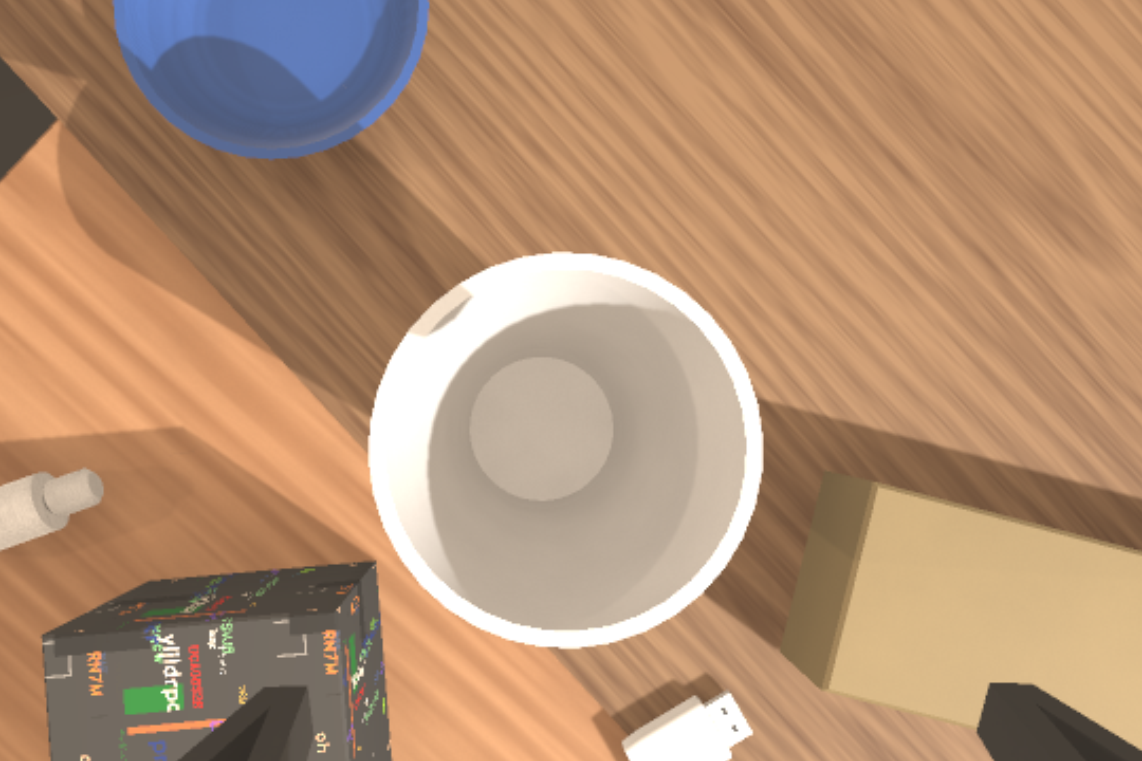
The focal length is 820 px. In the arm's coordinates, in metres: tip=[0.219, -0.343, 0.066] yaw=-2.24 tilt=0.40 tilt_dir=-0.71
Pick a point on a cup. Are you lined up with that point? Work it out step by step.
Cup: pixel (565, 451)
Where the gripper would land: (564, 527)
Offset right in the image ≈ 0.003 m
Offset up in the image ≈ 0.019 m
Image right, in the arm's axes = (cos(yaw), sin(yaw)) = (cos(-2.24), sin(-2.24)) = (-0.620, -0.784)
Image up, in the arm's axes = (-sin(yaw), cos(yaw)) = (0.784, -0.620)
Move = offset right × image right + offset up × image up = 0.003 × (-0.620, -0.784) + 0.019 × (0.784, -0.620) = (0.013, -0.014) m
New position = tip + move = (0.219, -0.343) + (0.013, -0.014) = (0.232, -0.357) m
Distance to move = √(0.013² + (-0.014)²) = 0.019 m
Lined up (within 0.02 m)? 0.019 < 0.02, so yes
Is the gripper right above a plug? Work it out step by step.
Plug: pixel (686, 743)
Where the gripper would land: (564, 527)
Offset right in the image ≈ 0.039 m
Offset up in the image ≈ -0.069 m
Image right, in the arm's axes = (cos(yaw), sin(yaw)) = (cos(-2.24), sin(-2.24)) = (-0.620, -0.784)
Image up, in the arm's axes = (-sin(yaw), cos(yaw)) = (0.784, -0.620)
Move = offset right × image right + offset up × image up = 0.039 × (-0.620, -0.784) + (-0.069) × (0.784, -0.620) = (-0.078, 0.012) m
New position = tip + move = (0.219, -0.343) + (-0.078, 0.012) = (0.141, -0.331) m
Distance to move = √((-0.078)² + 0.012²) = 0.079 m
Lined up (within 0.02 m)? 0.079 ≥ 0.02, so no
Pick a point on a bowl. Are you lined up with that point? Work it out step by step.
Bowl: pixel (271, 9)
Where the gripper would land: (564, 527)
Offset right in the image ≈ -0.087 m
Offset up in the image ≈ 0.154 m
Image right, in the arm's axes = (cos(yaw), sin(yaw)) = (cos(-2.24), sin(-2.24)) = (-0.620, -0.784)
Image up, in the arm's axes = (-sin(yaw), cos(yaw)) = (0.784, -0.620)
Move = offset right × image right + offset up × image up = -0.087 × (-0.620, -0.784) + 0.154 × (0.784, -0.620) = (0.175, -0.027) m
New position = tip + move = (0.219, -0.343) + (0.175, -0.027) = (0.394, -0.370) m
Distance to move = √(0.175² + (-0.027)²) = 0.177 m
Lined up (within 0.02 m)? 0.177 ≥ 0.02, so no
